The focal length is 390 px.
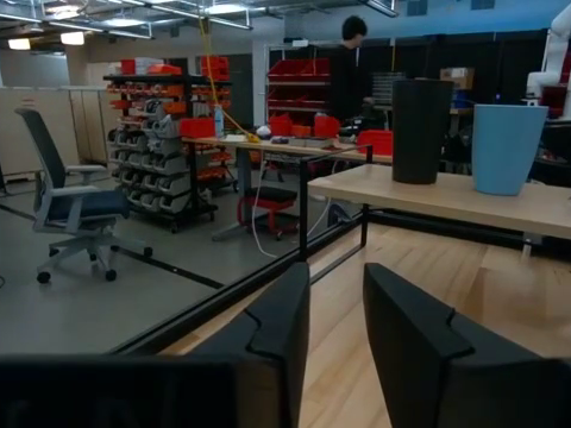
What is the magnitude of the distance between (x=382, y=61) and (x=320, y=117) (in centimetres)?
201.5

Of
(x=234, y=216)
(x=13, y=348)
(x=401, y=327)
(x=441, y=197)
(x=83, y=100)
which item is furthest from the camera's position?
(x=83, y=100)

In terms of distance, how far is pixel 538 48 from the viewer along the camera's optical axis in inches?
134.87

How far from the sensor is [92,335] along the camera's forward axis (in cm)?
179.8

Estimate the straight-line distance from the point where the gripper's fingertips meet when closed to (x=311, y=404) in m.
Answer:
0.267

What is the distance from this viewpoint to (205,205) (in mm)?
3419

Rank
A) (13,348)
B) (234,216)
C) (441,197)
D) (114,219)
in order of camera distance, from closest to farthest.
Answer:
(441,197), (13,348), (114,219), (234,216)

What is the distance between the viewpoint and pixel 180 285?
2260mm

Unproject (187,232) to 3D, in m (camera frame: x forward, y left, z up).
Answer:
(3.132, 0.779, -0.148)

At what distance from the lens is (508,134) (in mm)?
423

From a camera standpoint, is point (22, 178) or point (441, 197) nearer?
point (441, 197)

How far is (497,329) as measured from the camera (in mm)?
433

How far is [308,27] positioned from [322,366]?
4.936 metres

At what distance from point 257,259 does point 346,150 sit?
96.8 centimetres

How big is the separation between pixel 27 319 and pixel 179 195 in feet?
4.587

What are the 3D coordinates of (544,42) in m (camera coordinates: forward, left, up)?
(3.396, -2.389, 1.588)

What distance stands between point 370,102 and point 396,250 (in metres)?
3.603

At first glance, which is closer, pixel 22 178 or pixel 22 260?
pixel 22 260

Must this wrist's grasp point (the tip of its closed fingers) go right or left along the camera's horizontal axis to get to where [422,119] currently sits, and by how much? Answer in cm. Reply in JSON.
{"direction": "right", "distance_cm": 15.2}

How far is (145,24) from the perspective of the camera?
479.3cm

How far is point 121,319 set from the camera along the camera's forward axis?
193.7cm

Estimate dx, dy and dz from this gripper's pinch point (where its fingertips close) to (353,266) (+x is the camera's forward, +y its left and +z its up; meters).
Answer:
(0.492, -0.092, -0.063)

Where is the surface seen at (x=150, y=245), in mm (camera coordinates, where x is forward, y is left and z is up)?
(2852, 975, -229)

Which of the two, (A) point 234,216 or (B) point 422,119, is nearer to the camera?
(B) point 422,119

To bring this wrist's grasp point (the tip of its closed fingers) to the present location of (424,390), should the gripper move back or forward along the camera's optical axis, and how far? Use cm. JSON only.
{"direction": "back", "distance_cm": 3.9}

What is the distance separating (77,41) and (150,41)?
0.865 m

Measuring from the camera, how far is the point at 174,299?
83.63 inches
